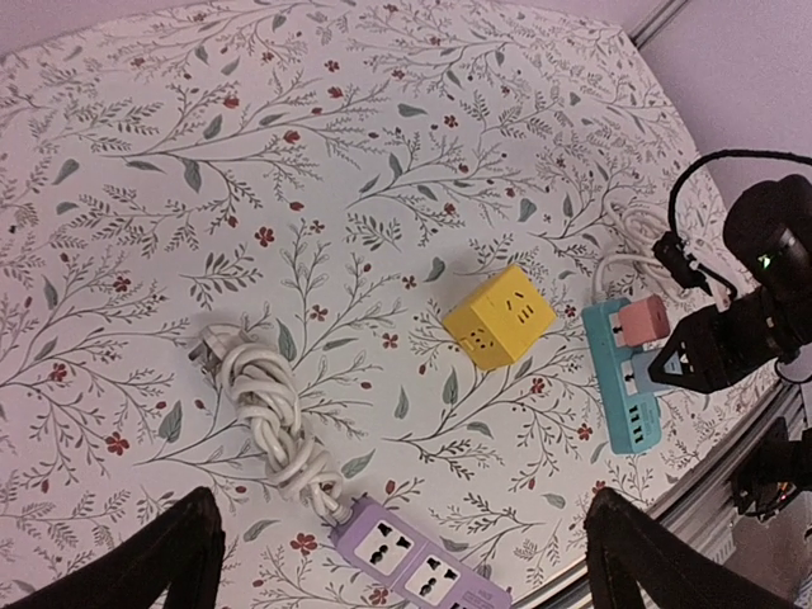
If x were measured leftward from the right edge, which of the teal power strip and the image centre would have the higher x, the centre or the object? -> The centre.
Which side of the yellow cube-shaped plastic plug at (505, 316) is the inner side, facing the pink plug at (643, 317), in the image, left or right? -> Right.
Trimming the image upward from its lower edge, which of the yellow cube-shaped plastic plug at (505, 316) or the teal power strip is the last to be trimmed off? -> The yellow cube-shaped plastic plug.
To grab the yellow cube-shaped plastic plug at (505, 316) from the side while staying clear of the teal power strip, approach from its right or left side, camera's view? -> Left.
